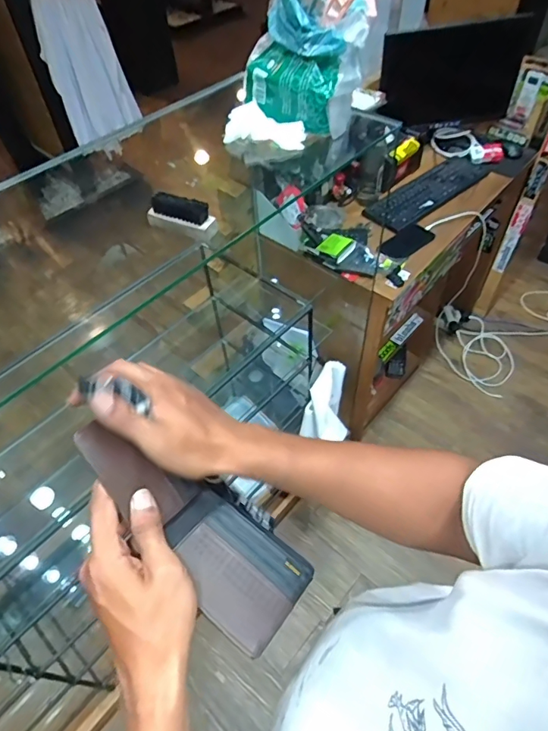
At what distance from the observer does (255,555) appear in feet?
1.262

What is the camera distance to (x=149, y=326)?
207.9 cm

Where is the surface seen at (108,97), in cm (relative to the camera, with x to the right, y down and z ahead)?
(-81.4, -132.2, 226.8)

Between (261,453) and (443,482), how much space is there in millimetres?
168

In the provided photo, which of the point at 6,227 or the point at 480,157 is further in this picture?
the point at 6,227

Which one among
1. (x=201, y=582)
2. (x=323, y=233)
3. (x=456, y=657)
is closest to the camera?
(x=456, y=657)

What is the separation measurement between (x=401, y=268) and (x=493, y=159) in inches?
26.64

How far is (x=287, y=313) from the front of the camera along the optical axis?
1461mm

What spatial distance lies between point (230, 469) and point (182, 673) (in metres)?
0.144

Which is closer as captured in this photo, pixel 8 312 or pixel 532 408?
pixel 532 408

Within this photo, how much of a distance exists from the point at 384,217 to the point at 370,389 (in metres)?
0.544

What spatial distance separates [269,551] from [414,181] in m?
1.331

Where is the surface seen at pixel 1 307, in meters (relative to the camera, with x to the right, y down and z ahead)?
(-1.251, -0.264, 2.129)

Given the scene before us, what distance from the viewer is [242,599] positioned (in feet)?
1.181

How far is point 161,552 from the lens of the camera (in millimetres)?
340

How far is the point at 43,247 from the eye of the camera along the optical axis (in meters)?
2.614

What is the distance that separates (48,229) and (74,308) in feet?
2.346

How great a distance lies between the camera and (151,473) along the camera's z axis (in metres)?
0.380

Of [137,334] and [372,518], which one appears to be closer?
[372,518]

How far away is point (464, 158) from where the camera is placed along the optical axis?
1.508m

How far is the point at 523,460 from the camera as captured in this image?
16.18 inches

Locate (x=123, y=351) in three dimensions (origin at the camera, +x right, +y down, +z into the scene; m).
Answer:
(-0.659, -0.060, 2.037)

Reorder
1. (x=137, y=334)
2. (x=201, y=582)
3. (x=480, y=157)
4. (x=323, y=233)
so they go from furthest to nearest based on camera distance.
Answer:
(x=137, y=334), (x=480, y=157), (x=323, y=233), (x=201, y=582)
